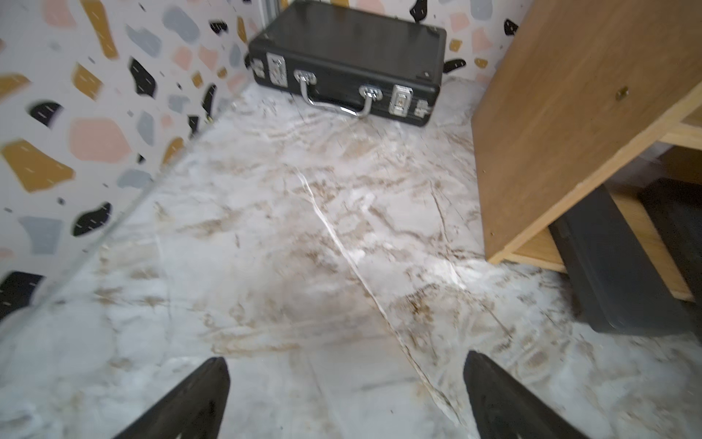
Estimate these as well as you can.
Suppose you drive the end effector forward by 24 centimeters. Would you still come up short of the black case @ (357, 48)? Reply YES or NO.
YES.

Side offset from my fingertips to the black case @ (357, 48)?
The lateral move that lines the hand up with the black case @ (357, 48) is 15 millimeters right.

